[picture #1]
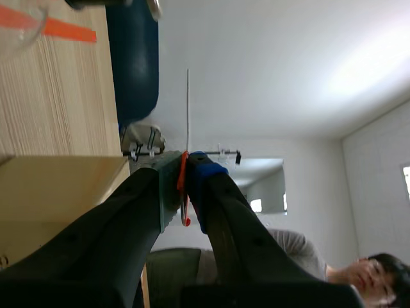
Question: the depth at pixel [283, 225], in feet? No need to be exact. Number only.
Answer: 8

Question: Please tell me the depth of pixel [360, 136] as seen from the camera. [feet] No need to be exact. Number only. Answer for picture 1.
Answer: 8

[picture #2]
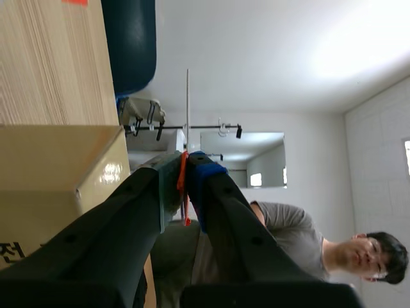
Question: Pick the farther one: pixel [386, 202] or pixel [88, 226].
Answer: pixel [386, 202]

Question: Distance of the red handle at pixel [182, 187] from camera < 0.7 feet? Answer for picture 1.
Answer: Yes

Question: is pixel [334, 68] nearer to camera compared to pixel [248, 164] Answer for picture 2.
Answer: Yes

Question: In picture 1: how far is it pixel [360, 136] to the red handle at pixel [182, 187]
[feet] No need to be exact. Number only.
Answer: 9

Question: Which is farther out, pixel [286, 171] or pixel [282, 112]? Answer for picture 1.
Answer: pixel [286, 171]

